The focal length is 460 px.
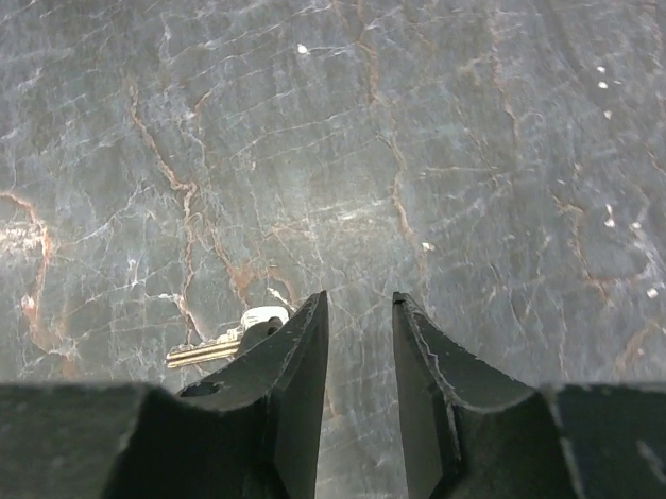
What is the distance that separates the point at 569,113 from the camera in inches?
7.37

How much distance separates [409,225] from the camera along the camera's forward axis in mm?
187

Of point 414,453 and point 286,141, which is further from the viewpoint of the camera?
point 286,141

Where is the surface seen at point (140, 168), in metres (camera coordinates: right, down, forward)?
(-0.084, -0.036, 0.207)

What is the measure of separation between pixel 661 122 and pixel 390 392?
6.22 inches

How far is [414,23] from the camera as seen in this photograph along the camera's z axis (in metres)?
0.204

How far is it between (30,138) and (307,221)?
13.4cm

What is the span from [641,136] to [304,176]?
0.142 meters

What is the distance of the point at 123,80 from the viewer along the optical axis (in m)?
0.216

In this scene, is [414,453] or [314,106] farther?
[314,106]

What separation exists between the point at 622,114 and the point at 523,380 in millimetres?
119

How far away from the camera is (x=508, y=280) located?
17.8 cm

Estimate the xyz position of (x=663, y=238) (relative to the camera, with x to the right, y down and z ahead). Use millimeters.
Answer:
(132, -4, 173)

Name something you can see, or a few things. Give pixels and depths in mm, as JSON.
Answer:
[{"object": "key", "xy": [218, 343], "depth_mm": 188}]

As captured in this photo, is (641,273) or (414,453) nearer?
(414,453)

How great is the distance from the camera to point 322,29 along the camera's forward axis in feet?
0.685

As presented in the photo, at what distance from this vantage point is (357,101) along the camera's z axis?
0.200 meters

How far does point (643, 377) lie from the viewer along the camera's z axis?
165mm
